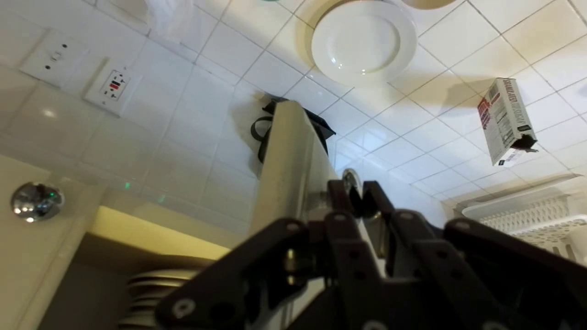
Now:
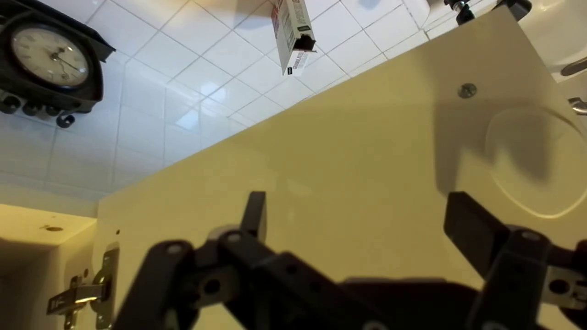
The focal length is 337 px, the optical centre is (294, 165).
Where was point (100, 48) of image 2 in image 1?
[326, 132]
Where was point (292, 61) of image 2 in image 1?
[506, 155]
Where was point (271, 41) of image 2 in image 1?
[472, 126]
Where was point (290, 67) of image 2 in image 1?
[502, 159]
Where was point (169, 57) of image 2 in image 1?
[373, 137]
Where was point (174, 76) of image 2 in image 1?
[372, 151]
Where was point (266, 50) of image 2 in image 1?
[464, 132]
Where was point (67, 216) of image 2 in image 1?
hidden
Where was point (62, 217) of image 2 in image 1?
hidden
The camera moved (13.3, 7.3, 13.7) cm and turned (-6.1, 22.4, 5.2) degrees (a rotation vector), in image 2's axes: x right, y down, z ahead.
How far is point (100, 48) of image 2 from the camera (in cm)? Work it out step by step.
In image 1: (326, 132)
Lens distortion: small
Without the rotation = (326, 132) rotated by (6.1, -22.4, -5.2) degrees = (185, 96)
Disparity in x = 185 − 100 = 85 px
Pixels from centre = 185 − 294 = -109 px
Depth = (focal length × move right − pixels from centre × move ahead) / disparity = (337 × 13.3 − (-109) × 13.7) / 85 = (4482.1 − (-1493.3)) / 85 = 5975.4 / 85 = 70.3 cm
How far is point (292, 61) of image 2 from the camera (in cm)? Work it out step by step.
In image 1: (506, 155)
Lens distortion: small
Without the rotation = (506, 155) rotated by (6.1, -22.4, -5.2) degrees = (350, 111)
Disparity in x = 350 − 292 = 58 px
Pixels from centre = 350 − 294 = 56 px
Depth = (focal length × move right − pixels from centre × move ahead) / disparity = (337 × 13.3 − 56 × 13.7) / 58 = (4482.1 − 767.2) / 58 = 3714.9 / 58 = 64.0 cm
